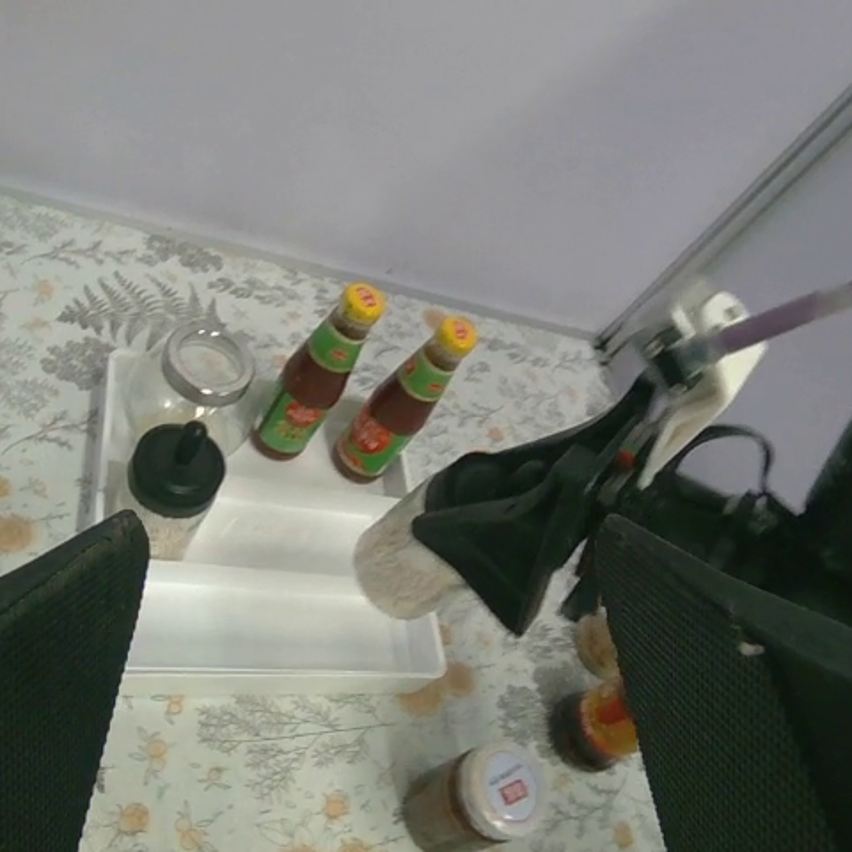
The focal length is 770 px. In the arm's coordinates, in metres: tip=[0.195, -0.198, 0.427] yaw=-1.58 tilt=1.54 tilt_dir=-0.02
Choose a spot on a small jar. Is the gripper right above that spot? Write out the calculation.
Small jar: pixel (174, 471)
Going straight down, the gripper lands: below the picture
Gap right in the picture ≈ 0.004 m
Gap up in the picture ≈ 0.211 m
Picture right, in the arm's axes = (cos(yaw), sin(yaw)) = (cos(-1.58), sin(-1.58)) = (-0.009, -1.000)
Picture up, in the arm's axes = (-sin(yaw), cos(yaw)) = (1.000, -0.009)
Move = gap right * picture right + gap up * picture up = 0.004 * (-0.009, -1.000) + 0.211 * (1.000, -0.009) = (0.211, -0.006) m
Target = tip + move = (0.195, -0.198) + (0.211, -0.006) = (0.406, -0.204) m
Distance to move = sqrt(0.211^2 + (-0.006)^2) = 0.211 m
Lined up (within 0.02 m)? 0.211 >= 0.02, so no
